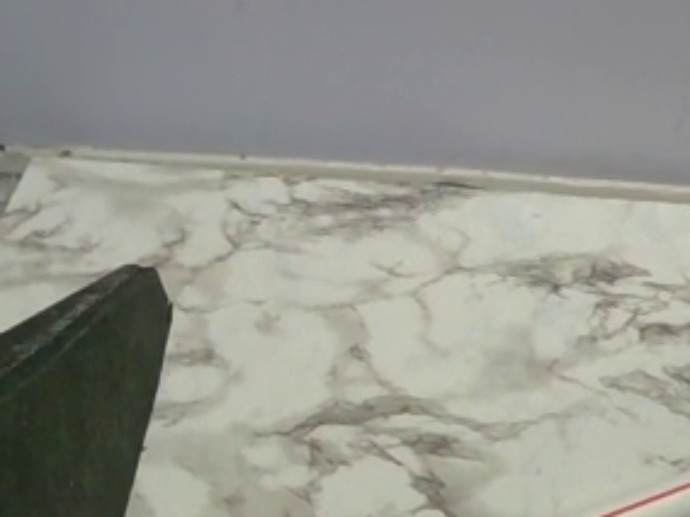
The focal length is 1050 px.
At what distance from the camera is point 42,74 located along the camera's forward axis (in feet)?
2.466

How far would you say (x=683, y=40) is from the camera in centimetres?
65.6

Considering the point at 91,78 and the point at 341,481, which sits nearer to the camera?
the point at 341,481

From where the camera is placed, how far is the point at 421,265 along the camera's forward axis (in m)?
0.695

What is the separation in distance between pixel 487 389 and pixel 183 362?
179 mm

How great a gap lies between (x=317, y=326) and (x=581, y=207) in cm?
21.1

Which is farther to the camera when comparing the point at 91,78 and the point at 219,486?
the point at 91,78

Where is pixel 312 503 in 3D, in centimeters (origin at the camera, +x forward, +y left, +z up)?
(57.9, 1.5, -12.9)

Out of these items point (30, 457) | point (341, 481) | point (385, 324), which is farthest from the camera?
point (385, 324)

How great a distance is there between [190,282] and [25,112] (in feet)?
0.654

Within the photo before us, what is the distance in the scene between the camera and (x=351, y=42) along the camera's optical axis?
69.5 centimetres

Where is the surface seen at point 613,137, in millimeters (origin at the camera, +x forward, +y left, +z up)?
(722, -191, 86)

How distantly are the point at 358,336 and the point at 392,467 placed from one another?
9.6 centimetres

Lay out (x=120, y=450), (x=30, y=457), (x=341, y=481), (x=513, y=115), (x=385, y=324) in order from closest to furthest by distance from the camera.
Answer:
(x=30, y=457)
(x=120, y=450)
(x=341, y=481)
(x=385, y=324)
(x=513, y=115)

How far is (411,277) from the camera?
68.8cm

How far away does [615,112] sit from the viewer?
707 mm

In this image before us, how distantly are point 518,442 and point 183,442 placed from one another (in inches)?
7.32

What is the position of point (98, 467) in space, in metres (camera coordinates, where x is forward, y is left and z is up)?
(0.129, 0.028, -0.024)

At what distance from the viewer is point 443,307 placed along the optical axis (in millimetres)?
670

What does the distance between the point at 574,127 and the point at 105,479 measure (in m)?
0.631

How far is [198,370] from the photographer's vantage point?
641mm

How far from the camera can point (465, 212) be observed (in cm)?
73.1

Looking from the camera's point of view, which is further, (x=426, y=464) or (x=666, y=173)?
(x=666, y=173)
